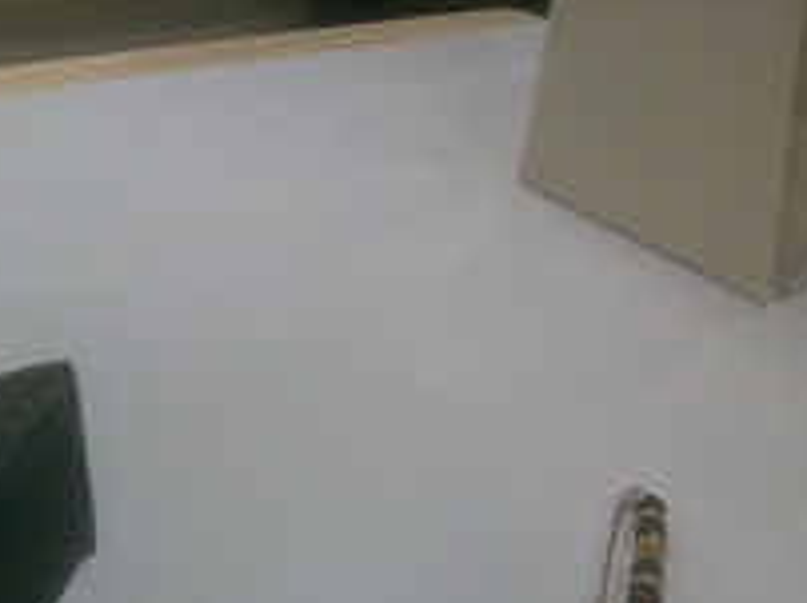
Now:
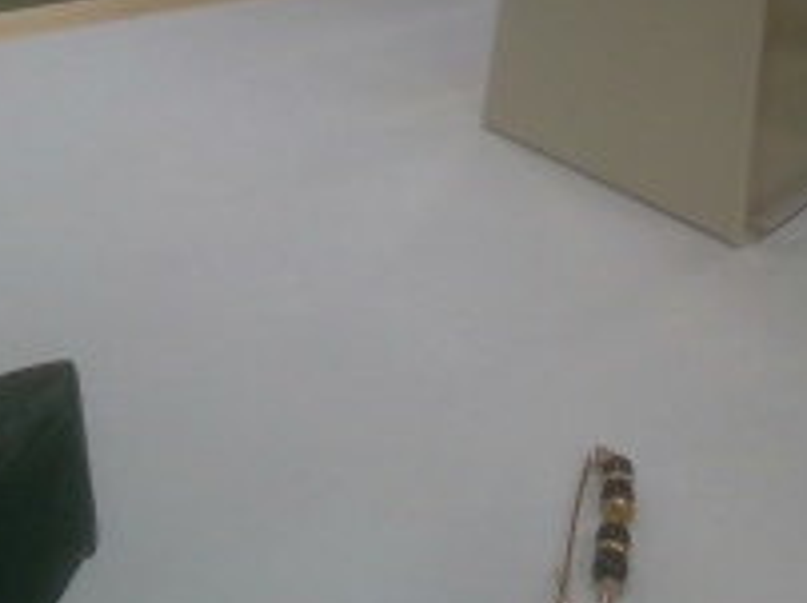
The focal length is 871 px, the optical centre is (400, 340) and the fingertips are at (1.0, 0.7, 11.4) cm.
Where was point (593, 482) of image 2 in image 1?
[627, 520]
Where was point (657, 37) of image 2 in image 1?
[691, 105]
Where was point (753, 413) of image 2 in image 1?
[780, 461]
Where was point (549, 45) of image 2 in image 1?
[587, 109]
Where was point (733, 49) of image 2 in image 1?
[763, 118]
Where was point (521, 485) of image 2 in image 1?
[557, 519]
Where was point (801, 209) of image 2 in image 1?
out of view
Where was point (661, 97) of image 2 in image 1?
[693, 161]
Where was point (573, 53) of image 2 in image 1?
[610, 117]
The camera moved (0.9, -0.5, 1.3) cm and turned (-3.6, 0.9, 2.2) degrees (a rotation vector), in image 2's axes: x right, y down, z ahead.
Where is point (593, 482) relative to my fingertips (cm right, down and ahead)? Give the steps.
Same point in image 1: (627, 520)
Lens distortion: small
Without the rotation = (627, 520) rotated by (3.6, -0.9, -2.2) degrees = (616, 455)
Disparity in y = 455 − 482 = -27 px
Pixels from centre = 455 − 340 = 115 px
Depth = (focal length × move down − pixels from centre × move ahead) ÷ disparity = (871 × (-0.5) − 115 × 1.3) ÷ (-27) = (-435.5 − 149.5) ÷ (-27) = -585 ÷ (-27) = 21.7 cm
Right of the camera = (x − centre x) × depth ÷ focal length = (593 − 400) × 21.7 ÷ 871 = 4.8 cm
Down from the camera = (y − centre y) × depth ÷ focal length = (482 − 340) × 21.7 ÷ 871 = 3.5 cm
From the fingertips = (right, down, depth) − fingertips = (4.8, 3.5, 21.7) − (1.0, 0.7, 11.4) = (3.8, 2.8, 10.3) cm
Between the fingers? no
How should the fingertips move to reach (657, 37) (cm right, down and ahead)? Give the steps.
Same point in image 1: (691, 105)
Lens distortion: small, but the shift is too small to rely on once the turn is undone
Estimated depth ≈ 30.5 cm
Right of the camera = (x − centre x) × depth ÷ focal length = (657 − 400) × 30.5 ÷ 871 = 9.0 cm
Down from the camera = (y − centre y) × depth ÷ focal length = (37 − 340) × 30.5 ÷ 871 = -10.6 cm
From the fingertips = (right, down, depth) − fingertips = (9.0, -10.6, 30.5) − (1.0, 0.7, 11.4) = (8.0, -11.3, 19.1) cm
Between the fingers? no
